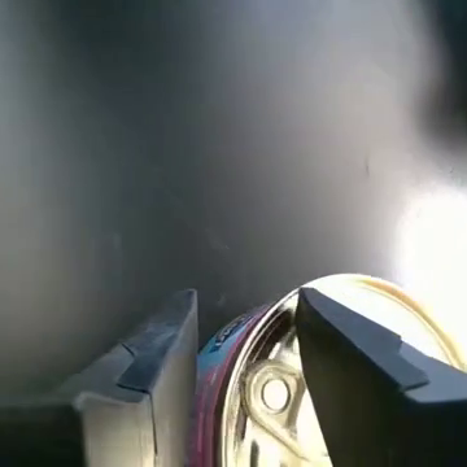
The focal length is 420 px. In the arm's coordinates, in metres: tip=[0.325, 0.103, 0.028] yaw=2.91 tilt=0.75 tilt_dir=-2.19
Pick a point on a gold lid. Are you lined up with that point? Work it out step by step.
Gold lid: pixel (269, 387)
Going straight down, the gripper lands at: (252, 305)
Offset right in the image ≈ 0.005 m
Offset up in the image ≈ -0.020 m
Image right, in the arm's axes = (cos(yaw), sin(yaw)) = (cos(2.91), sin(2.91)) = (-0.973, 0.230)
Image up, in the arm's axes = (-sin(yaw), cos(yaw)) = (-0.230, -0.973)
Move = offset right × image right + offset up × image up = 0.005 × (-0.973, 0.230) + (-0.020) × (-0.230, -0.973) = (0.000, 0.021) m
Target = tip + move = (0.325, 0.103) + (0.000, 0.021) = (0.325, 0.124) m
Distance to move = √(0.000² + 0.021²) = 0.021 m
Lined up (within 0.02 m)? 0.021 ≥ 0.02, so no
